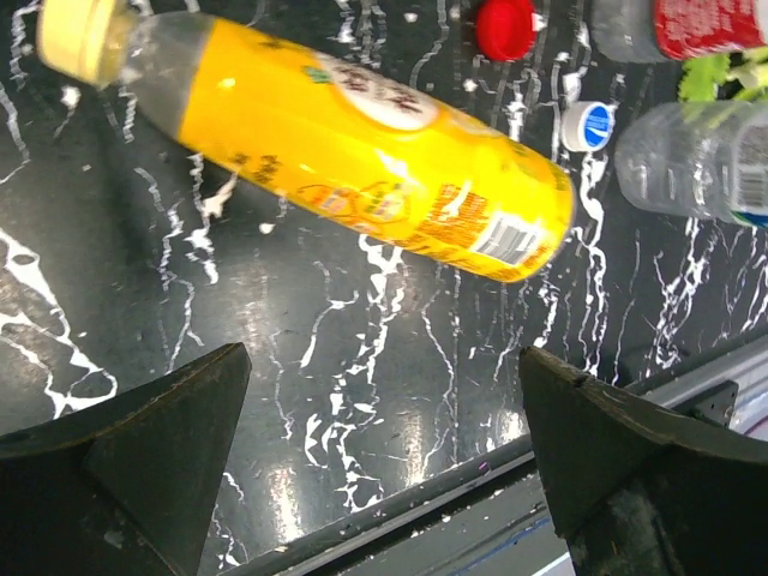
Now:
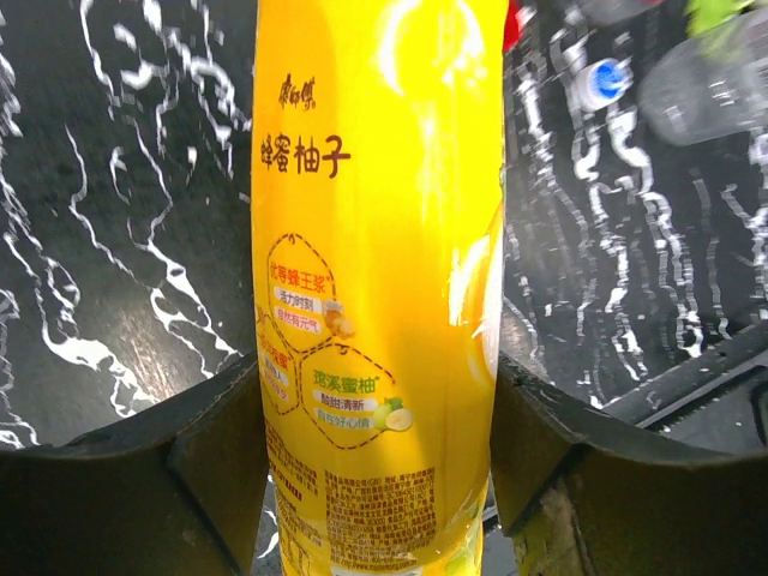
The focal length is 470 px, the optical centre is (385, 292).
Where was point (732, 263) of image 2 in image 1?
[640, 325]
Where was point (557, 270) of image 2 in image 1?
[491, 313]
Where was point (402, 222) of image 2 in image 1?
out of view
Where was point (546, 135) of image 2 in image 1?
hidden
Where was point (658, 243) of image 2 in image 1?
[588, 297]
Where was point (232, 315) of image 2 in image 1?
[100, 323]
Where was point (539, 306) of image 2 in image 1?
[464, 348]
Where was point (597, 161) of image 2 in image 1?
hidden
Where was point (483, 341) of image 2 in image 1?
moved
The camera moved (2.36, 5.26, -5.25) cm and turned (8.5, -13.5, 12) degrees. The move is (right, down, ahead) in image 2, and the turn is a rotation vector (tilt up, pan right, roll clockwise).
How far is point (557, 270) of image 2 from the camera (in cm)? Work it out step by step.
Match in image 1: (491, 313)
Lens distortion: small
Without the rotation = (491, 313) rotated by (-8.5, 13.5, -12) degrees = (629, 351)
Shift in y = 351 - 270 = 81 px
Pixels from centre = 351 - 292 = 59 px
Depth = (focal length * move down - pixels from centre * move ahead) / shift = (470 * 5.26 - 59 * (-5.25)) / 81 = (2472.2 - (-309.75)) / 81 = 2781.95 / 81 = 34.3 cm
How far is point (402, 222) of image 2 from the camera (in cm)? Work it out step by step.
Match in image 1: out of view, so can't triangulate
Estimated depth ~ 8.3 cm
